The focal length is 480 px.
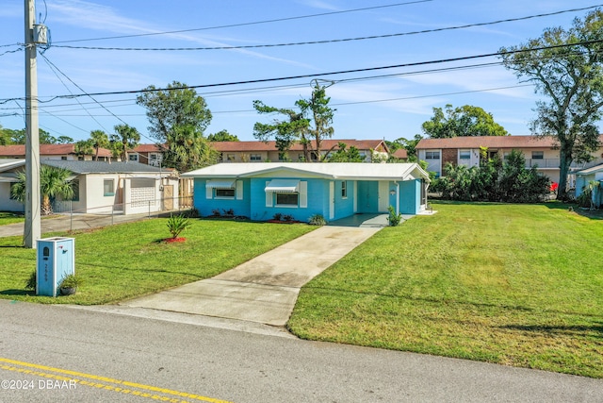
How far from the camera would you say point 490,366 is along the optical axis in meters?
6.68

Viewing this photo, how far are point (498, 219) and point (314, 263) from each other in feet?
48.1

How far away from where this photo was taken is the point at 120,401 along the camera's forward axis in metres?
5.45

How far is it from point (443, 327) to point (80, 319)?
21.5 feet

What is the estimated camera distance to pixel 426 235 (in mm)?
18969

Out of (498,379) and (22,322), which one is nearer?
(498,379)

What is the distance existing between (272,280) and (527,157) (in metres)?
44.9

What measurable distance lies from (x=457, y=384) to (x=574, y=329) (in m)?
3.28

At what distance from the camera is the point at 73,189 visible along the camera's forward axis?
28.4 m

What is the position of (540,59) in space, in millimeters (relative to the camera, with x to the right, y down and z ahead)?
(19581, -11587, 39062)

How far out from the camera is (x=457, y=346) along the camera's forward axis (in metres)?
7.41

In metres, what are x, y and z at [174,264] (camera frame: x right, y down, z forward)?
(-3.78, 1.88, 14.22)

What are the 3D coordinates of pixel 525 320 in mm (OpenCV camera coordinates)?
(4047, 2147, 8617)

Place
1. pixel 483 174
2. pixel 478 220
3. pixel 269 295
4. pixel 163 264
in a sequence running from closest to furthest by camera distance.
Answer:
pixel 269 295, pixel 163 264, pixel 478 220, pixel 483 174

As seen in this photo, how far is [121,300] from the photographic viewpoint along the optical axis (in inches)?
408

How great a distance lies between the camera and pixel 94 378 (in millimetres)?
6062

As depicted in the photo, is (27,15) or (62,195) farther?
(62,195)

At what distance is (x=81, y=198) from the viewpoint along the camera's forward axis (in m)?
28.3

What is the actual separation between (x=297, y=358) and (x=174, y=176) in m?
28.3

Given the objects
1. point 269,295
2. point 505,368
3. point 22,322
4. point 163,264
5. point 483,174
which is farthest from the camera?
point 483,174

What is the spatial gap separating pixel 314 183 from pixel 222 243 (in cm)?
750

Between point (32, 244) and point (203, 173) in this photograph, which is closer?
point (32, 244)

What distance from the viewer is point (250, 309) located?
991 centimetres
